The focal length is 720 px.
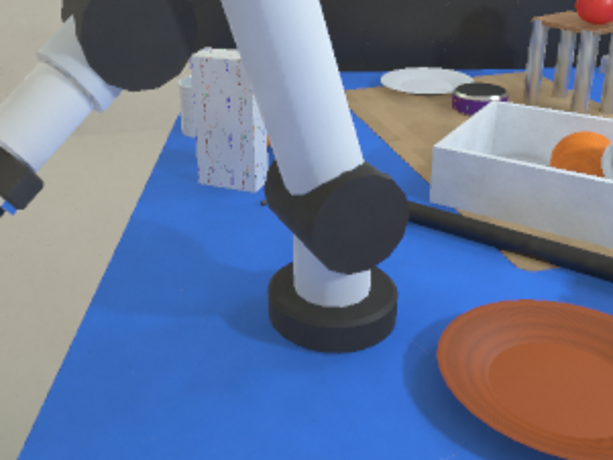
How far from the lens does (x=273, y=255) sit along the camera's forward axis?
2.667 ft

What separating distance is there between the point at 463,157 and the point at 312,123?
356 millimetres

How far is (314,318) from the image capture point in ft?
2.136

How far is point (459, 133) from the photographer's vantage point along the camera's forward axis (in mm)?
931

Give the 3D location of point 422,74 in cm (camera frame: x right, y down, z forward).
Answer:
(21.7, -29.6, 137.8)

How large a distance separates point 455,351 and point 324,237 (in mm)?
152

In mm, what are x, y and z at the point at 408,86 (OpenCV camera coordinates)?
(184, -263, 1329)

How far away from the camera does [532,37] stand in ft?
3.905

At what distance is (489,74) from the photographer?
1.408 m

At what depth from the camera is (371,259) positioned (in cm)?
63.7

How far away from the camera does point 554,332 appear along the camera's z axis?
68.6cm

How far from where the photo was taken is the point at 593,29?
110.9 cm
